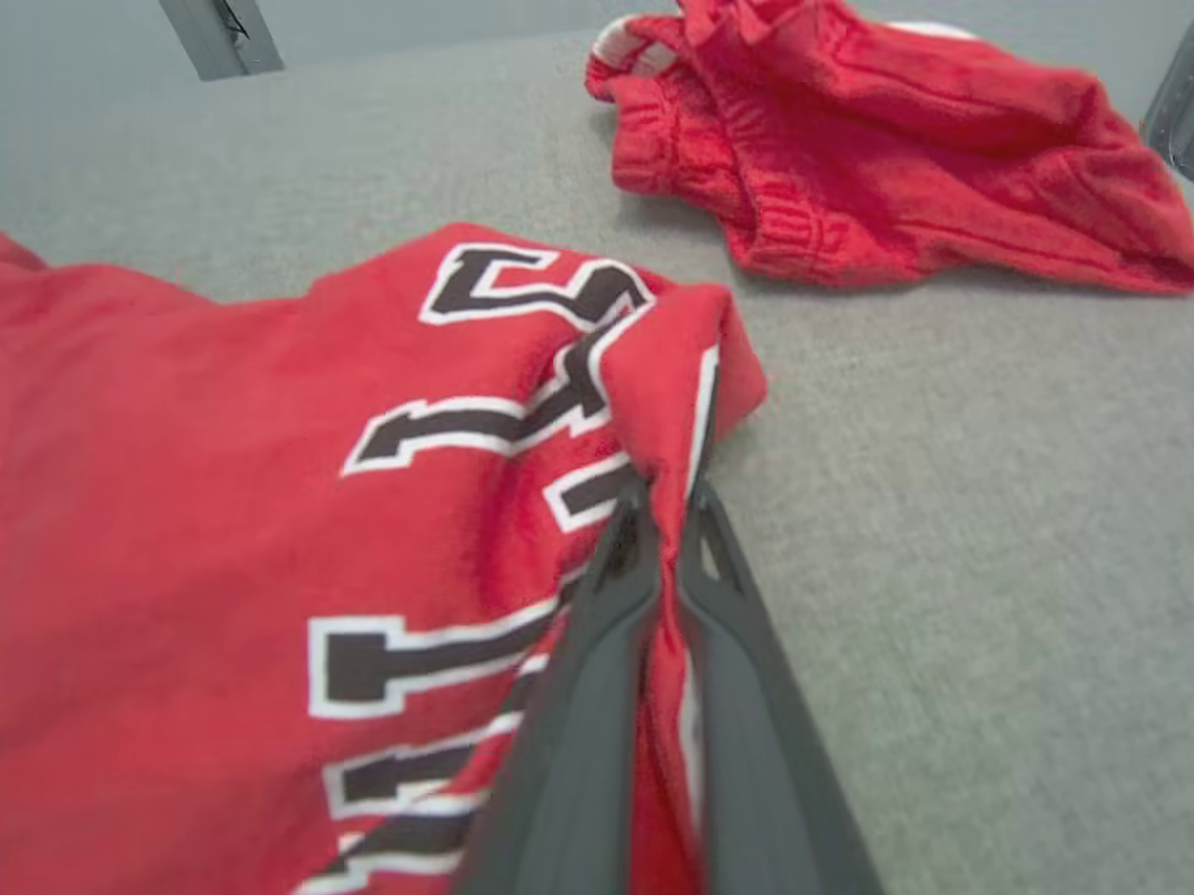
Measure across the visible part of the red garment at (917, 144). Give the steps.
True size ≈ 14.0 cm
Edges: (616, 139), (1146, 148)
Apparent size = sqrt((1146 - 616)^2 + (148 - 139)^2) = 530 px
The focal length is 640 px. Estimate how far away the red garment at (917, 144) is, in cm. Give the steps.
Distance from the camera = focal length * true size / apparent size = 640 * 14.0 / 530 = 16.9 cm
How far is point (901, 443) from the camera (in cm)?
14.9
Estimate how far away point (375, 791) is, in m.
0.081
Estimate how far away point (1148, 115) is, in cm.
75.2
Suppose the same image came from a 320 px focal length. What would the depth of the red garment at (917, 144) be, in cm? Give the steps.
Distance from the camera = focal length * true size / apparent size = 320 * 14.0 / 530 = 8.5 cm
